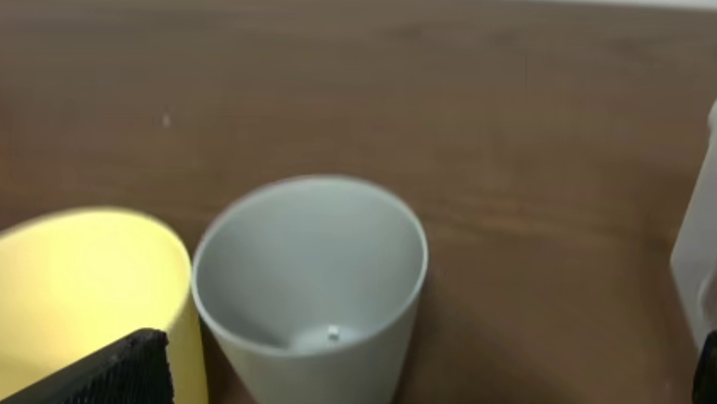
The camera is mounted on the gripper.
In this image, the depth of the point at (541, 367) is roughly 245 mm.
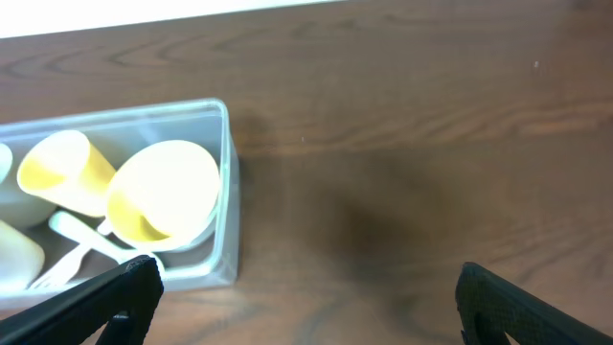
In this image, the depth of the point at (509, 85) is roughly 440 mm.
